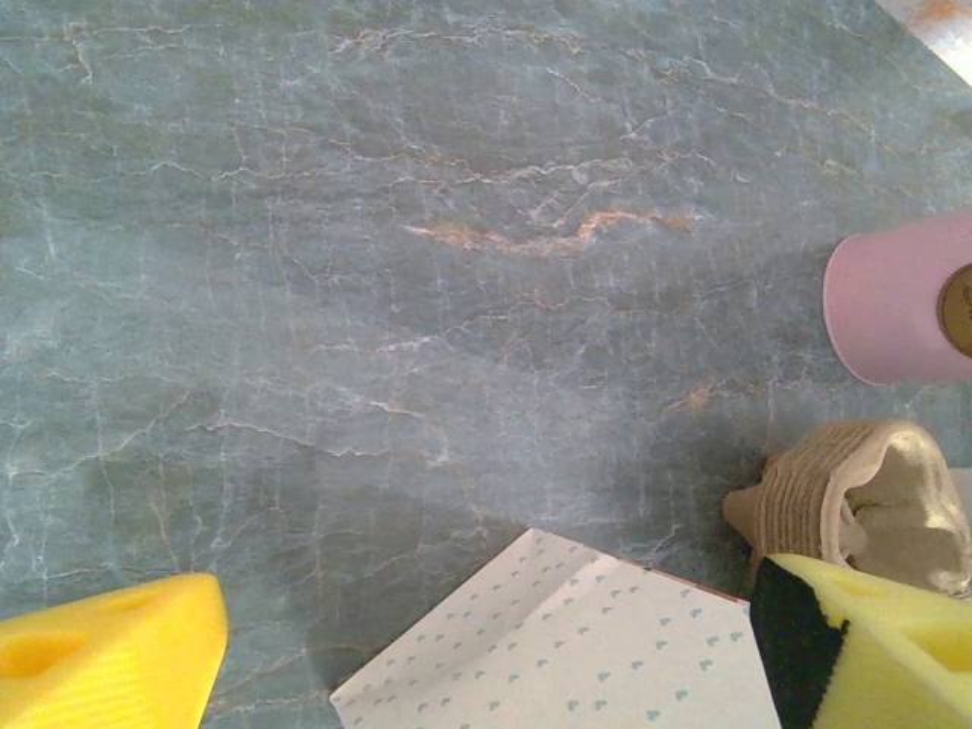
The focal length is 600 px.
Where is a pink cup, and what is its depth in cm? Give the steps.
Location: (886, 277)
Edges: (897, 228), (897, 381)
Apparent size = 381 − 228 = 153 px
True size ≈ 9.7 cm
Depth = focal length × true size ÷ apparent size = 600 × 9.7 ÷ 153 = 38.0 cm
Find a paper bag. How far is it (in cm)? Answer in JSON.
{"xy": [562, 637], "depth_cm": 19.0}
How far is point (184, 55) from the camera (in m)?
0.228
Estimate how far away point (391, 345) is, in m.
0.256
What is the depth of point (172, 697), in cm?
8.1
